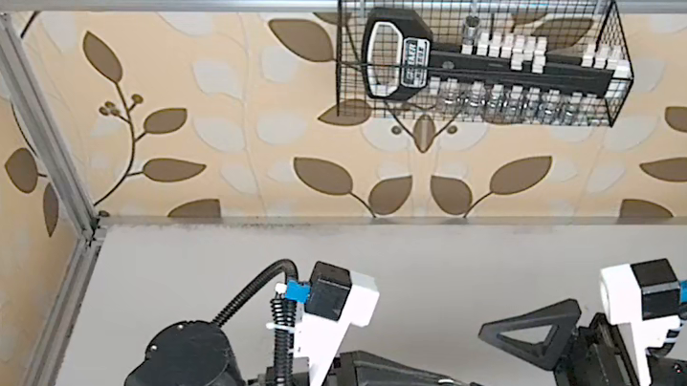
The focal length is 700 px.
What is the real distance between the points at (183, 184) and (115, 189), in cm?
12.1
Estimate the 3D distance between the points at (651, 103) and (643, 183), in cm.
16.5
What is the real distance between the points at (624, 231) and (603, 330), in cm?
75.5
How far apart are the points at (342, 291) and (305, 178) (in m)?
0.754
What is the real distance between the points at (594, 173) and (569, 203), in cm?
7.2
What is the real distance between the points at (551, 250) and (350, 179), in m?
0.368
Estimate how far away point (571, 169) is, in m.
1.185
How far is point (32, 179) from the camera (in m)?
1.132
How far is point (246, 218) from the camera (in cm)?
126.2
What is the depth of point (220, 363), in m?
0.451
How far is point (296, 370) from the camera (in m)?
0.512
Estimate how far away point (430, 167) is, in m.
1.182
